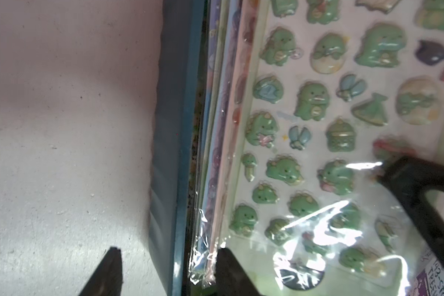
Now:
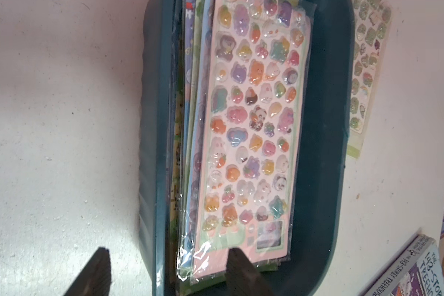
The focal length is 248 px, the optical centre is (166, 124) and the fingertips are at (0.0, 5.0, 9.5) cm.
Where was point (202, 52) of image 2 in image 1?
[228, 35]
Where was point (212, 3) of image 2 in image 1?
out of view
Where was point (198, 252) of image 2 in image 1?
[212, 255]
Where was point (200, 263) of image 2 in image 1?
[213, 266]
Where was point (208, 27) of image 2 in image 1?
[236, 7]
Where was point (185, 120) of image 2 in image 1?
[205, 110]
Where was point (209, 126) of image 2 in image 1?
[231, 119]
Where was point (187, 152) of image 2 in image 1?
[205, 146]
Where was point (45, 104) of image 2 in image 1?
[51, 86]
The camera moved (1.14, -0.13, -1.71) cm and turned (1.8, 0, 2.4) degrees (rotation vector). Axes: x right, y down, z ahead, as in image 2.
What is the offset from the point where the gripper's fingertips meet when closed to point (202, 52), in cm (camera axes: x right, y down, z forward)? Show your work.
In image 1: (228, 35)
Lens distortion: small
Corrected for the turn = (228, 35) rotated by (-1.8, 0, -2.4) degrees = (224, 41)
Parallax in x = 224 - 202 = 22 px
Pixels from centre = 224 - 166 = 58 px
Depth = (focal length * move right - pixels from centre * move ahead) / parallax = (248 * 1.14 - 58 * (-1.71)) / 22 = (282.72 - (-99.18)) / 22 = 381.9 / 22 = 17.4 cm
Right of the camera ~ 2.5 cm
Down from the camera ~ -4.8 cm
Offset = (right, down, depth) - fingertips = (2.5, -4.8, 17.4) - (0.0, 5.0, 9.5) = (2.5, -9.8, 7.9) cm
Is that point where the fingertips would close? no
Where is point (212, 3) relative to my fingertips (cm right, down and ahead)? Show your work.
In image 1: out of view, so can't triangulate
Estimated depth ~ 16.9 cm
Right of the camera ~ 3.1 cm
Down from the camera ~ -7.7 cm
Offset = (right, down, depth) - fingertips = (3.1, -7.7, 16.9) - (0.0, 5.0, 9.5) = (3.1, -12.7, 7.4) cm
Is that point where the fingertips would close? no
